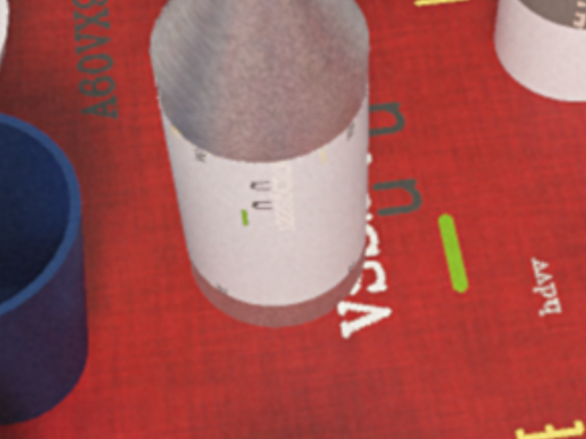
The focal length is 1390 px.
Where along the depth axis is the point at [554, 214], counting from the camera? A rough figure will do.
50cm.
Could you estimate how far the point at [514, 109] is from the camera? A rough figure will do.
53cm.
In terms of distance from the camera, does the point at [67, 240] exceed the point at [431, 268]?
No.
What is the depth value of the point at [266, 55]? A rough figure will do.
38cm.
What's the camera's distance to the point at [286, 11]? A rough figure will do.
37cm.
